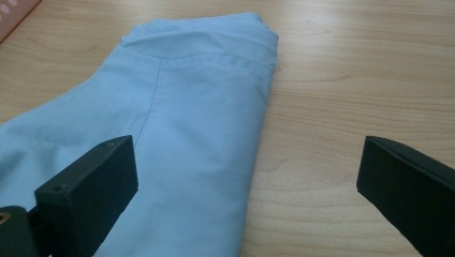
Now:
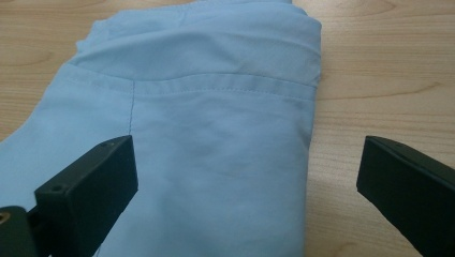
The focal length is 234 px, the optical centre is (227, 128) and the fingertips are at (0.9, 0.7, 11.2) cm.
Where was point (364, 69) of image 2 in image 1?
[305, 66]
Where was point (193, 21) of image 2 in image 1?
[200, 27]
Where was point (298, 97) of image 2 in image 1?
[260, 73]
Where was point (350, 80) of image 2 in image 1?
[296, 71]
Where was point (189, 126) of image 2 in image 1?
[193, 83]
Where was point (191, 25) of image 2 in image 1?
[198, 28]
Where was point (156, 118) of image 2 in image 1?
[173, 80]
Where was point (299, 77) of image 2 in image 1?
[261, 62]
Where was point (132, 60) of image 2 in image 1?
[160, 46]
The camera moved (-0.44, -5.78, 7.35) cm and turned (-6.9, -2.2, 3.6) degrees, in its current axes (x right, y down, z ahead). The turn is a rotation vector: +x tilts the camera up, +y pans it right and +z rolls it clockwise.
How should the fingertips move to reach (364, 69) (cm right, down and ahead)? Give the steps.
Same point in image 1: (305, 66)
Lens distortion: small
With the camera's turn undone = (305, 66) rotated by (6.9, 2.2, -3.6) degrees = (313, 28)
Parallax in x = 313 - 364 = -51 px
Pixels from centre = 313 - 227 = 86 px
Depth = (focal length * move right - pixels from centre * move ahead) / parallax = (234 * (-0.44) - 86 * 7.35) / (-51) = (-102.96 - 632.1) / (-51) = -735.06 / (-51) = 14.4 cm
Right of the camera = (x - centre x) * depth / focal length = (364 - 227) * 14.4 / 234 = 8.4 cm
Down from the camera = (y - centre y) * depth / focal length = (69 - 128) * 14.4 / 234 = -3.6 cm
Offset = (right, down, depth) - fingertips = (8.4, -3.6, 14.4) - (0.9, 0.7, 11.2) = (7.5, -4.3, 3.2) cm
Would the fingertips close on that exact spot? no
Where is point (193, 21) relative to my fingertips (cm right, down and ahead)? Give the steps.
Same point in image 1: (200, 27)
Lens distortion: small
With the camera's turn undone = (200, 27) rotated by (6.9, 2.2, -3.6) degrees = (200, -6)
Parallax in y = -6 - 21 = -27 px
Pixels from centre = -6 - 128 = -134 px
Depth = (focal length * move down - pixels from centre * move ahead) / parallax = (234 * (-5.78) - (-134) * 7.35) / (-27) = (-1352.52 - (-984.9)) / (-27) = -367.62 / (-27) = 13.6 cm
Right of the camera = (x - centre x) * depth / focal length = (193 - 227) * 13.6 / 234 = -2.0 cm
Down from the camera = (y - centre y) * depth / focal length = (21 - 128) * 13.6 / 234 = -6.2 cm
Offset = (right, down, depth) - fingertips = (-2.0, -6.2, 13.6) - (0.9, 0.7, 11.2) = (-2.9, -6.9, 2.4) cm
Would the fingertips close on that exact spot? no
